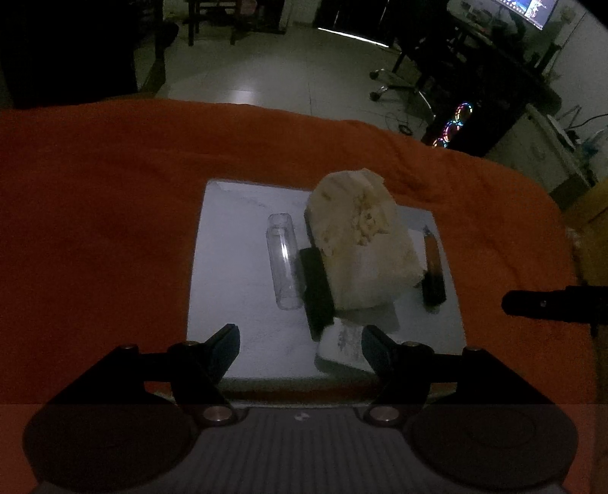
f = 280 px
* **measured depth of the orange cloth:** 14 inches
* **the whitish bag camera depth:** 11 inches
* **range the whitish bag @ 361,239 to the orange cloth @ 102,186:** 15 inches
* **the whitish bag tip-to-tip length:** 6 inches
